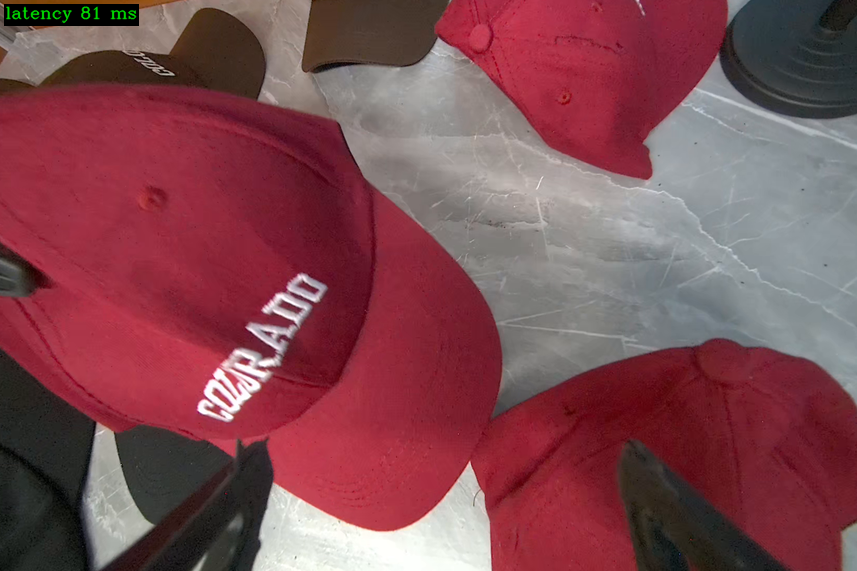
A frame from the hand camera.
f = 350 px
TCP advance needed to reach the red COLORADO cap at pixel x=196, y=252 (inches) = 2.2
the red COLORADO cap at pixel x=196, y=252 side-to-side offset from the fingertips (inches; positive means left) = +3.7
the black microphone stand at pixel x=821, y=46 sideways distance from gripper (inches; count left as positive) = -10.4
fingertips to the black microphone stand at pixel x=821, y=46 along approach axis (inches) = 8.8
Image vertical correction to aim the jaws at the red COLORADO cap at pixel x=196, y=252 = up
